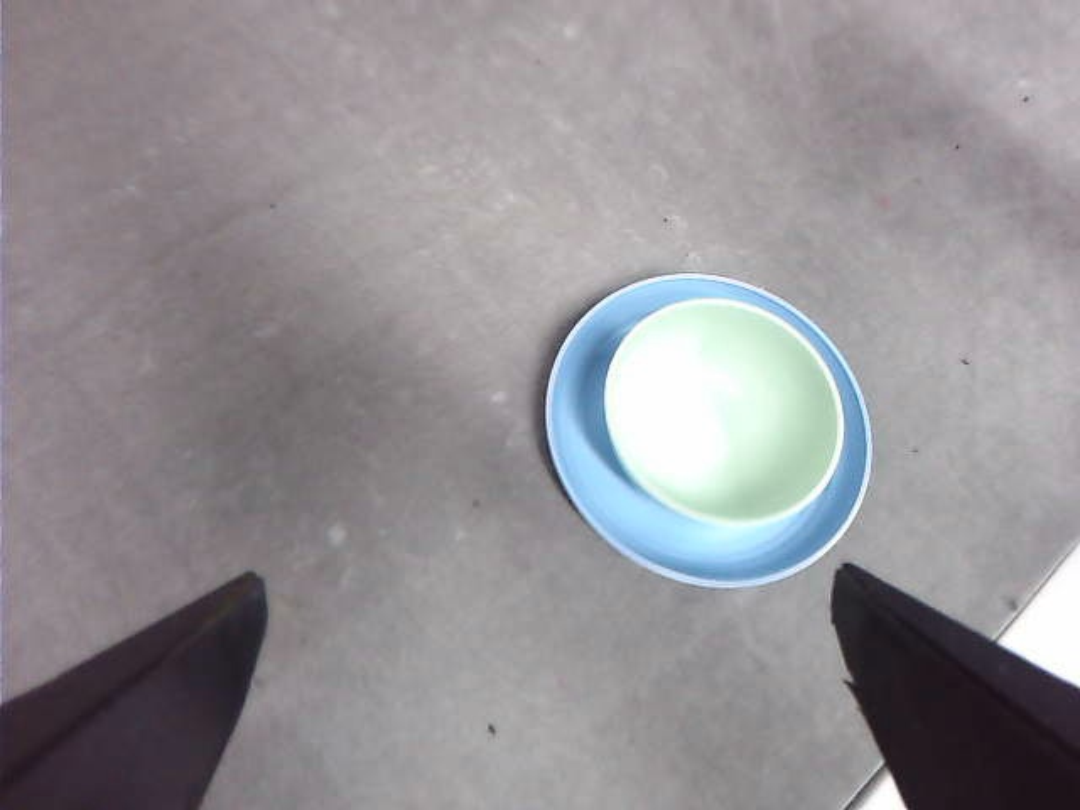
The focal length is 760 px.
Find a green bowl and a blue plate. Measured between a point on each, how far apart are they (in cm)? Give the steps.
Green bowl: pixel (721, 400), depth ≈ 49.3 cm
Blue plate: pixel (714, 556), depth ≈ 44.8 cm
Gap in the image plane ≈ 9.2 cm
Depth gap = 49.3 - 44.8 = 4.5 cm
Distance = √(gap in the image plane² + depth gap²) = √(9.2² + 4.5²) = 10.2 cm
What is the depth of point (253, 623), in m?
0.119
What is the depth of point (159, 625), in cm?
10.2
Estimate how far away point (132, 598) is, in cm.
41.1
